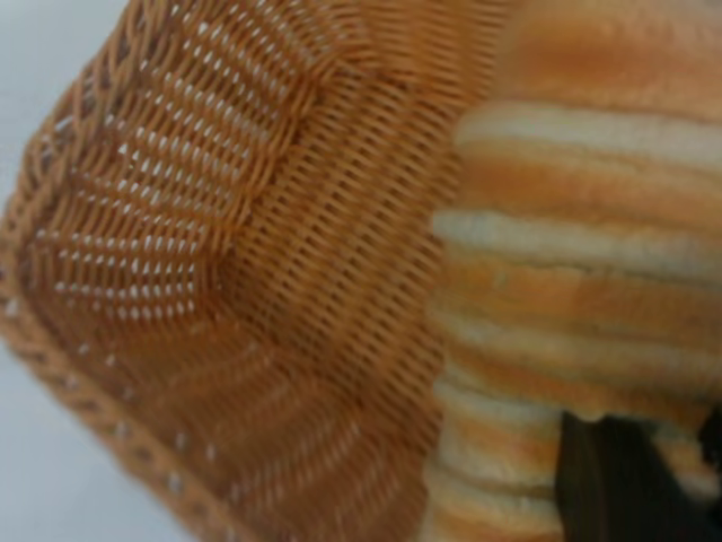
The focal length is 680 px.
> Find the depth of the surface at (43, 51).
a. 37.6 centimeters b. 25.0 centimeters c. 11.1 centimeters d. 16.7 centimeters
a.
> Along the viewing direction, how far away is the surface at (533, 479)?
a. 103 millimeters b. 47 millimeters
a.
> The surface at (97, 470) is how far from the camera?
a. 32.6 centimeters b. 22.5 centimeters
a.
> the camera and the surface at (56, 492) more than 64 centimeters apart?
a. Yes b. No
b.
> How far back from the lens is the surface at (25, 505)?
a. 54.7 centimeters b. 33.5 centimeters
b.
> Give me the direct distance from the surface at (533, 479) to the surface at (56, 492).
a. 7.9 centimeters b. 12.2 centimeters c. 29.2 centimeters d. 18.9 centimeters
c.
